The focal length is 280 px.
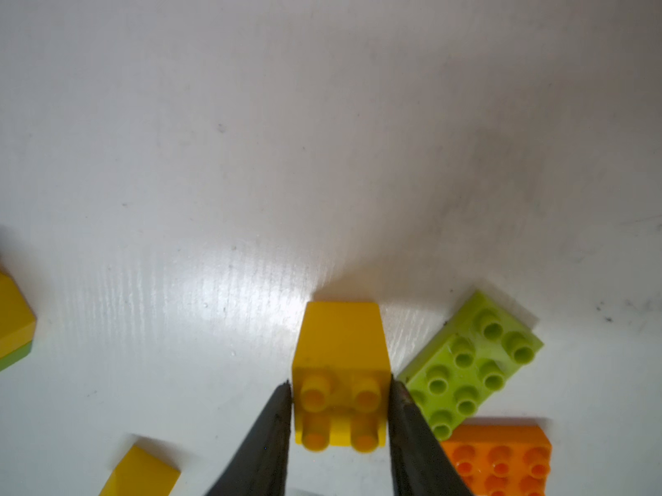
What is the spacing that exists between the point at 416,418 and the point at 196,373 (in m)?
0.115

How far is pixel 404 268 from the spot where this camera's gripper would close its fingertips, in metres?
0.060

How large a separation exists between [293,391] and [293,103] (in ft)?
0.323

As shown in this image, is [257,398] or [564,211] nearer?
[564,211]

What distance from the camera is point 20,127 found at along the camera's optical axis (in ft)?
0.375

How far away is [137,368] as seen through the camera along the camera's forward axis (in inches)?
5.69

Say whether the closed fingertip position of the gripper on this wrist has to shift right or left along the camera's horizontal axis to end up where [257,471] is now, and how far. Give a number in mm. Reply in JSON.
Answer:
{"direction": "left", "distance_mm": 17}

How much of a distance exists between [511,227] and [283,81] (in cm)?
10.9

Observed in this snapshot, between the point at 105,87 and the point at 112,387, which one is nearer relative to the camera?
the point at 105,87

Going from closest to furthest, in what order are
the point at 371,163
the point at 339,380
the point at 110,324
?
the point at 339,380, the point at 371,163, the point at 110,324

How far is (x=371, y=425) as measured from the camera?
9.1 cm

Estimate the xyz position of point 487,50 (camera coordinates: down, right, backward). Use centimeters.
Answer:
(-6.8, 5.8, -10.2)

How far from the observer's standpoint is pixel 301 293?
0.130 m

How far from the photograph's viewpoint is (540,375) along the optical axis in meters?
0.136

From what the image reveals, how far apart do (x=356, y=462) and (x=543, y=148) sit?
6.66 inches

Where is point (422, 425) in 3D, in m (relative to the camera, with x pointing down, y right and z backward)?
(0.045, 0.025, -0.076)

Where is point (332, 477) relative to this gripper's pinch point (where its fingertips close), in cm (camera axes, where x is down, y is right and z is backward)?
(7.1, 0.0, -6.2)

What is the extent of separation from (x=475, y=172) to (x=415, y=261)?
41 mm

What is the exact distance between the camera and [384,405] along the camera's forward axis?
91 millimetres

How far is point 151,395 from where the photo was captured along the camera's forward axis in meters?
0.149

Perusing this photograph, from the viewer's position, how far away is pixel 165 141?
11.4 cm

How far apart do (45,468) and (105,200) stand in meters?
0.163

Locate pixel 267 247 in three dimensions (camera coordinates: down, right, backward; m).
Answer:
(0.000, -0.029, -0.125)

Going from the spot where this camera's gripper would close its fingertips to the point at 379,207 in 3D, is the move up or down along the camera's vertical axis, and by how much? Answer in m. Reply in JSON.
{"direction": "up", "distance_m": 0.066}

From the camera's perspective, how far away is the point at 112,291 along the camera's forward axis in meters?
0.133

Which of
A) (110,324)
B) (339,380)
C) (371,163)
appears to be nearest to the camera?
(339,380)
